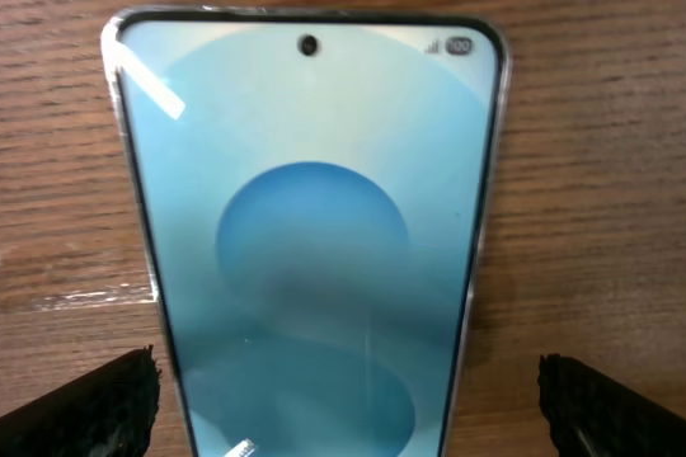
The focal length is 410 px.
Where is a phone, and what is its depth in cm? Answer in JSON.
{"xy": [310, 118], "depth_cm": 7.7}
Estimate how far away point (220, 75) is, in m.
0.073
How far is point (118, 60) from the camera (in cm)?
7.1
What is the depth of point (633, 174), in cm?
9.3
